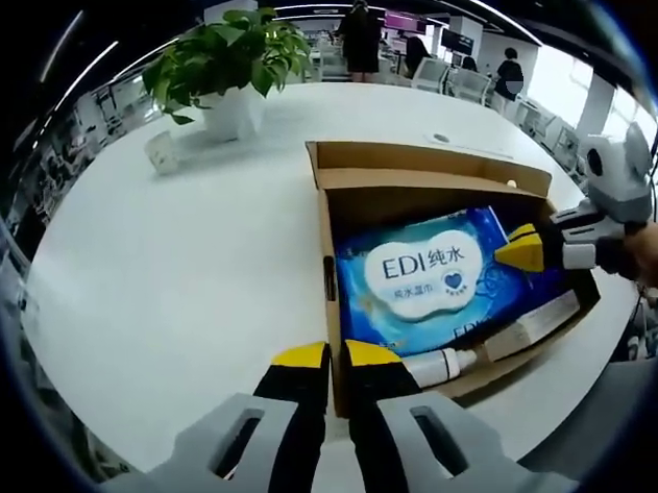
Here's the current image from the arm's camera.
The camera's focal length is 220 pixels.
Estimate depth: point x=298, y=92. Reply in plain English.
The range from the camera to point x=298, y=92 is 671 millimetres.
So how far away from us is point x=405, y=276 in this picture? Reply in plain English.
Point x=405, y=276 is at a depth of 172 millimetres.
Compute the norm of the vector from point x=405, y=276 to point x=192, y=278. Reply in plain English.
The direct distance between point x=405, y=276 and point x=192, y=278 works out to 229 millimetres.
